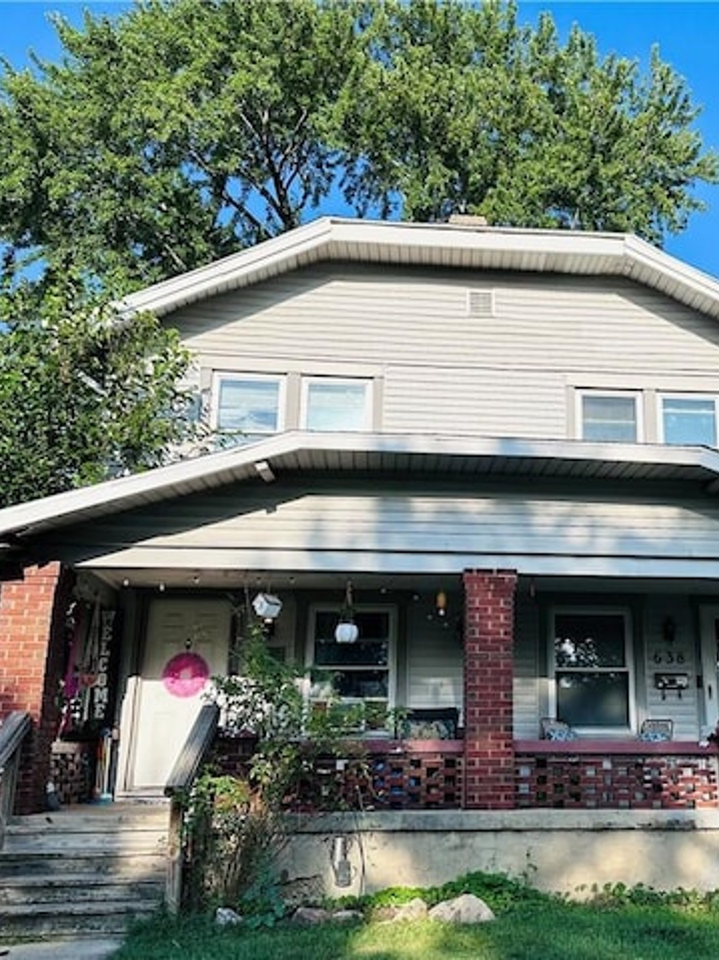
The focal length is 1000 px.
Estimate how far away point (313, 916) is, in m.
7.55
